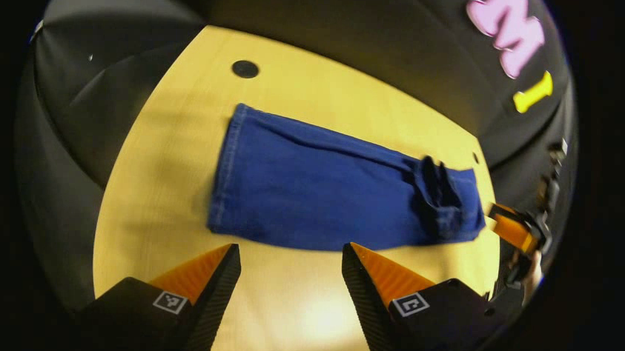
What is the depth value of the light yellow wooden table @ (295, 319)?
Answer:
9 in
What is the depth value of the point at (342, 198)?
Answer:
13 in
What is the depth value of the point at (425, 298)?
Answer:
3 in
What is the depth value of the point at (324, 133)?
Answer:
15 in
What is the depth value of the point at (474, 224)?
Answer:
17 in
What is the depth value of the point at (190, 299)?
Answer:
3 in
